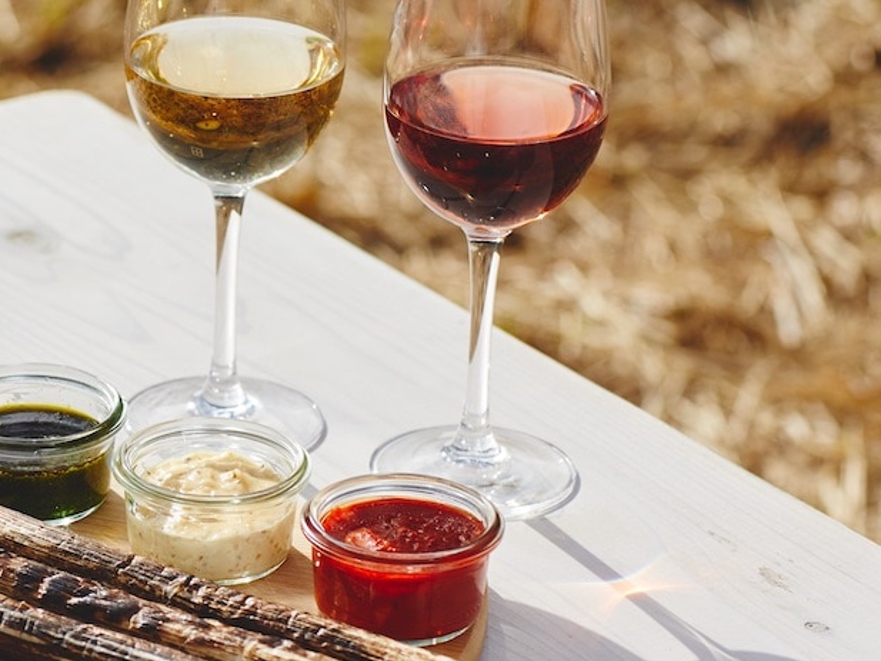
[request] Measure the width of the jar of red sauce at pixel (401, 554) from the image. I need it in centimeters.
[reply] roughly 6 cm
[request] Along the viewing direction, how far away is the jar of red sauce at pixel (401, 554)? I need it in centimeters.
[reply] roughly 108 cm
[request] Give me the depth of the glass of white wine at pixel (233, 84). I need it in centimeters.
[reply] roughly 119 cm
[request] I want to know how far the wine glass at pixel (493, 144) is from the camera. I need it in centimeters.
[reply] roughly 113 cm
